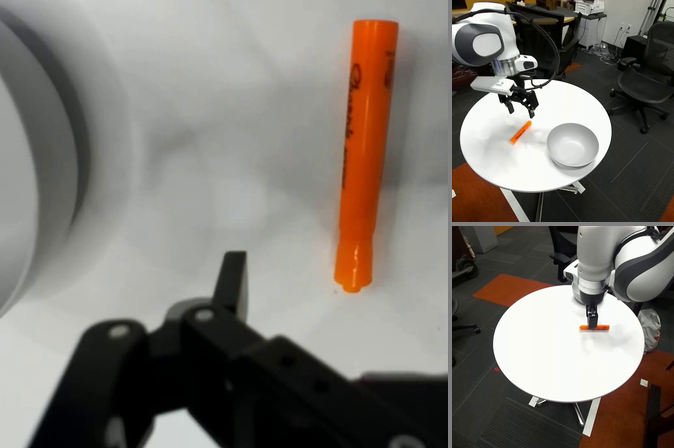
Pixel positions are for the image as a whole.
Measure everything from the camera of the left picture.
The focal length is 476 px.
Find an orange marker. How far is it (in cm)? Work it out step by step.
Pixel: (368, 129)
Endpoints: (353, 293), (376, 19)
Apparent span = sqrt((376 - 353)**2 + (293 - 19)**2) = 275 px
Actual span ~ 12.0 cm
Depth = focal length * actual span / apparent span = 476 * 12.0 / 275 = 20.8 cm
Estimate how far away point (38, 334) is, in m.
0.294
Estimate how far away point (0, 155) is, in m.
0.257
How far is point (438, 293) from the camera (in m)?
0.235
